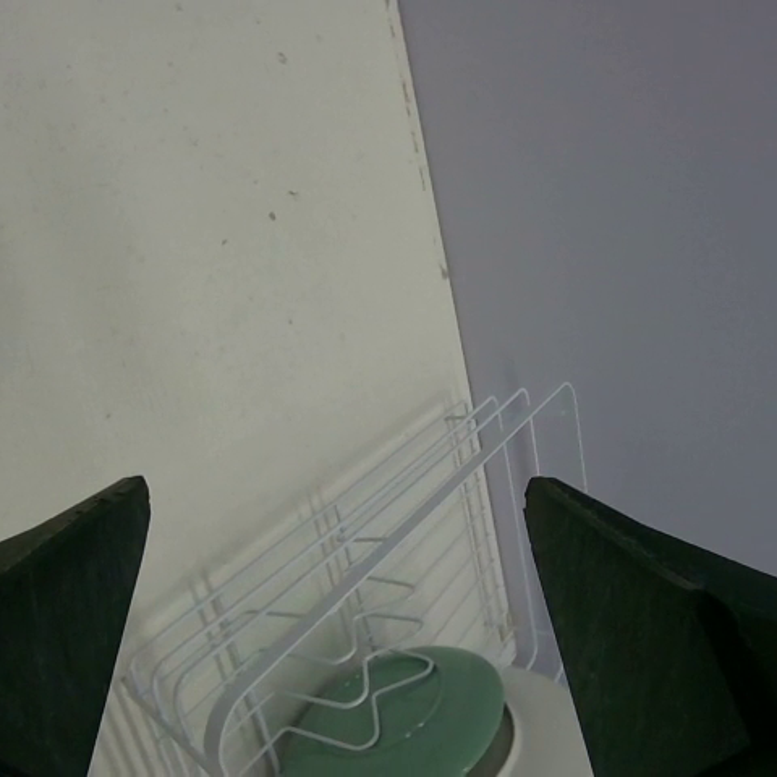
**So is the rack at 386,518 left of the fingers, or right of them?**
Right, I think.

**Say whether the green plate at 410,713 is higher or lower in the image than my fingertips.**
The green plate at 410,713 is lower in the image.

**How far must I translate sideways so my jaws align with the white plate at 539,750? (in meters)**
0.113 m right to line up with the white plate at 539,750.

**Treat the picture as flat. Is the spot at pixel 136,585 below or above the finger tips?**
In the picture, the spot at pixel 136,585 is below the finger tips.

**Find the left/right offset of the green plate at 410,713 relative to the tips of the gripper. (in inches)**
Approximately 1.6 in right.

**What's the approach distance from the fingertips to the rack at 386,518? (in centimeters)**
About 18.7 cm, forward only.

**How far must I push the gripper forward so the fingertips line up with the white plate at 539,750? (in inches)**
Still 0.2 in.

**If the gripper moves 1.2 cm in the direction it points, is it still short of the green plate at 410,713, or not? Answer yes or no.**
Yes.

